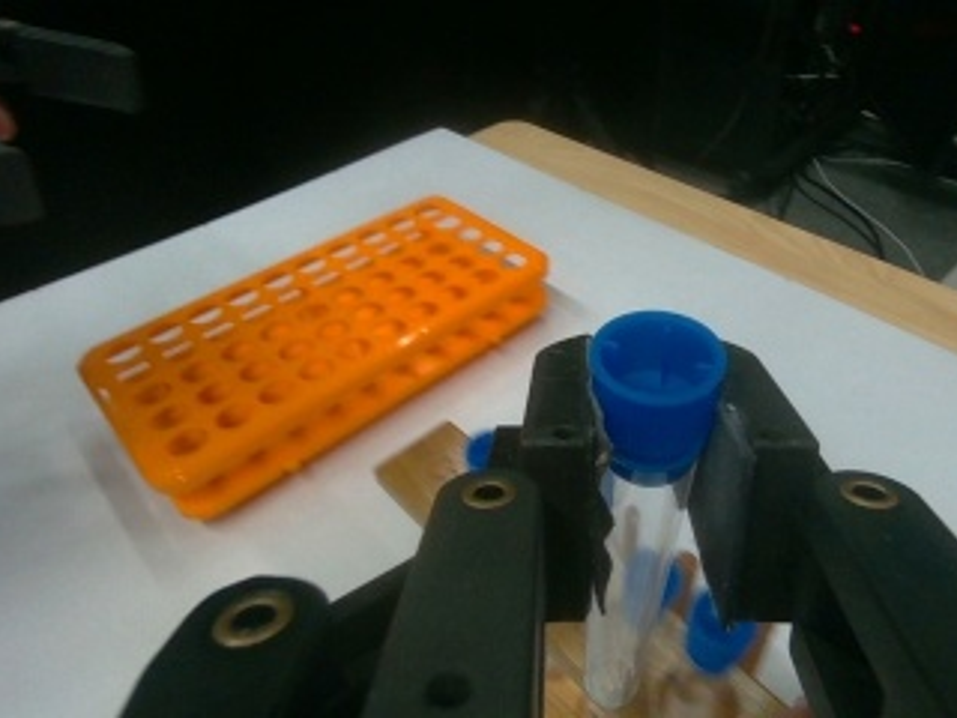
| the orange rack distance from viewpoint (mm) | 342 |
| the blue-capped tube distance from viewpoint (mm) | 84 |
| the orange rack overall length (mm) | 238 |
